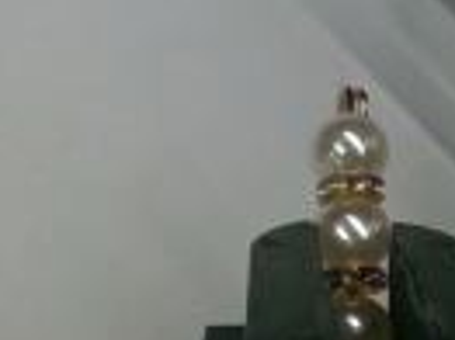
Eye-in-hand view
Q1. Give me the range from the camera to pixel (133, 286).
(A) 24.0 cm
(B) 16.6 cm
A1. (B) 16.6 cm

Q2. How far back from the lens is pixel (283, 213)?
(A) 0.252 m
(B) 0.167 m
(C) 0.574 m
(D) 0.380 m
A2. (B) 0.167 m

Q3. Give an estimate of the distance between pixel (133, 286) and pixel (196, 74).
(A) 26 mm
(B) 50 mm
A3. (B) 50 mm

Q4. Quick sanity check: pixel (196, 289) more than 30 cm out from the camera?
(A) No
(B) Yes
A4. (A) No

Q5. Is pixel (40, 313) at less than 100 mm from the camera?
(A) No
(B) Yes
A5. (A) No

